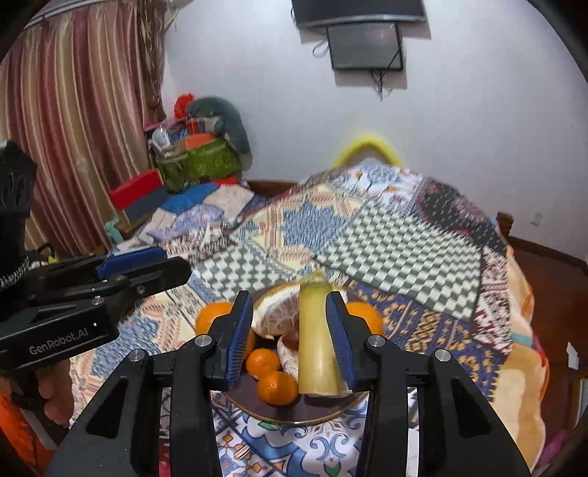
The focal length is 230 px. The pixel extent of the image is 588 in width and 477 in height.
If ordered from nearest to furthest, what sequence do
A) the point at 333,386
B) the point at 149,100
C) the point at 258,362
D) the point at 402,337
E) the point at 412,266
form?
the point at 333,386 < the point at 258,362 < the point at 402,337 < the point at 412,266 < the point at 149,100

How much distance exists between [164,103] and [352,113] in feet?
5.35

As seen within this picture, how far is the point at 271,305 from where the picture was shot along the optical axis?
0.738 feet

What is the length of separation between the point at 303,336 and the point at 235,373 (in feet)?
0.41

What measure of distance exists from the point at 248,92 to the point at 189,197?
92.0cm

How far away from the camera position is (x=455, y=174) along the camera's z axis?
101.0 centimetres

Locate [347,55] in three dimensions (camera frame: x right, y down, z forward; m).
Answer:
(0.315, -0.978, 0.849)

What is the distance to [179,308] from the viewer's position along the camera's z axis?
0.28 m

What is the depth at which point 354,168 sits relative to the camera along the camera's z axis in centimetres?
55.1

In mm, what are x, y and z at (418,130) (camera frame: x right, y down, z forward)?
(723, -619, 988)

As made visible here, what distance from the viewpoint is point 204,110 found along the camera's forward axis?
53.59 inches

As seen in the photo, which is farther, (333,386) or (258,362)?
(258,362)

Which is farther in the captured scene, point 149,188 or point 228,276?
point 149,188

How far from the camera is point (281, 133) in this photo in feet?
4.65

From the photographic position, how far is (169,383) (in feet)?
0.21

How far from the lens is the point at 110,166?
4.230 feet

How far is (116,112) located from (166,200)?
3.318 ft
